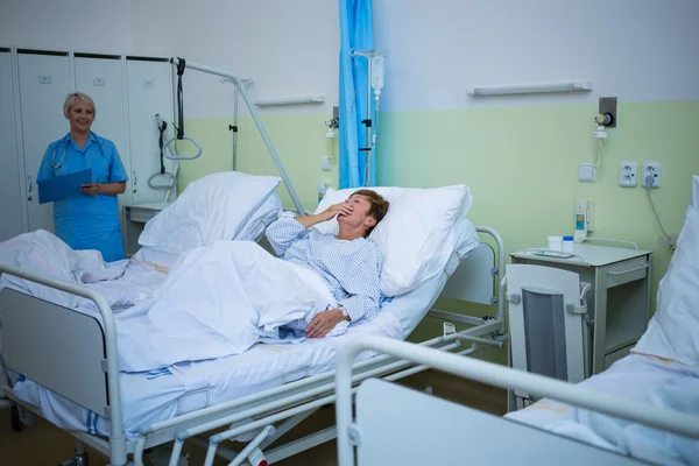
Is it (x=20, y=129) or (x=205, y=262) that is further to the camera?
(x=20, y=129)

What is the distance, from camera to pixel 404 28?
3.55 meters

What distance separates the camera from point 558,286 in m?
2.40

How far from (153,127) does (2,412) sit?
2265 mm

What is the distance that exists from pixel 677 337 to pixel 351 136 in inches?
76.3

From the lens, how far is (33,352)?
2164 millimetres

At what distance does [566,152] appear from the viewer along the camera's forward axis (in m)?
3.02

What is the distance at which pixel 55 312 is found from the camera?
205 centimetres

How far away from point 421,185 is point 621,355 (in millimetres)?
1319

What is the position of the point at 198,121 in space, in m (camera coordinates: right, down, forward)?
(-1.04, -0.77, 4.89)

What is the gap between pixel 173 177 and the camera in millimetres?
4938

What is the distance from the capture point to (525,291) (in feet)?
8.16

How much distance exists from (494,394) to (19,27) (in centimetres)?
402

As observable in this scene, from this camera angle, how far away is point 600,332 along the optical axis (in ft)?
8.36

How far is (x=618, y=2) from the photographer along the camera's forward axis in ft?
9.24

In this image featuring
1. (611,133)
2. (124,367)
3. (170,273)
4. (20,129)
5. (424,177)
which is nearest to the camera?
(124,367)

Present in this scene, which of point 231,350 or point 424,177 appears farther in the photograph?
point 424,177

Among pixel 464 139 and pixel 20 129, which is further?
pixel 20 129

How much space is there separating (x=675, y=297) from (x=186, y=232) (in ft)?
7.54

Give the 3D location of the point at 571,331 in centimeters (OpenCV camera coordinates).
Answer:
(75, 33, 240)

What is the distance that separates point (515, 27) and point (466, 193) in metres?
0.83

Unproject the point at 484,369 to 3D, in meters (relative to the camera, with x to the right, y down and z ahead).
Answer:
(0.22, 0.22, 1.15)

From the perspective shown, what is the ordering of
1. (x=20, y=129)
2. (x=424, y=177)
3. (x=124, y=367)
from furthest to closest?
1. (x=20, y=129)
2. (x=424, y=177)
3. (x=124, y=367)
